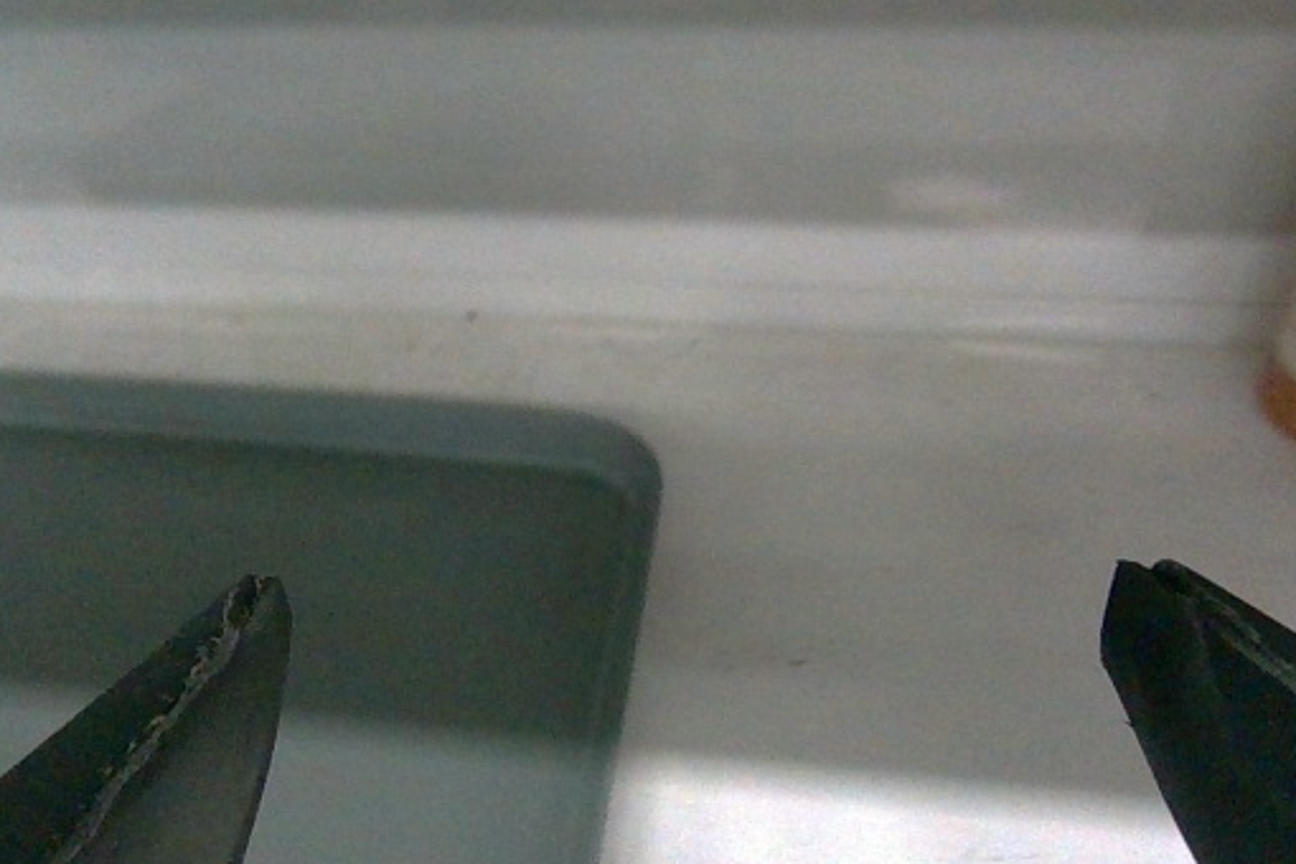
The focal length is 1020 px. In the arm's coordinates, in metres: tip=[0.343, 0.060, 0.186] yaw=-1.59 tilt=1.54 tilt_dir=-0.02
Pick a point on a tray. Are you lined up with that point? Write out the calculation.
Tray: pixel (494, 608)
Where the gripper would land if it went straight down: below the picture
Gap right in the picture ≈ -0.047 m
Gap up in the picture ≈ 0.140 m
Picture right, in the arm's axes = (cos(yaw), sin(yaw)) = (cos(-1.59), sin(-1.59)) = (-0.019, -1.000)
Picture up, in the arm's axes = (-sin(yaw), cos(yaw)) = (1.000, -0.019)
Move = gap right * picture right + gap up * picture up = -0.047 * (-0.019, -1.000) + 0.140 * (1.000, -0.019) = (0.141, 0.044) m
Target = tip + move = (0.343, 0.060) + (0.141, 0.044) = (0.484, 0.104) m
Distance to move = sqrt(0.141^2 + 0.044^2) = 0.148 m
Lined up (within 0.02 m)? 0.148 >= 0.02, so no
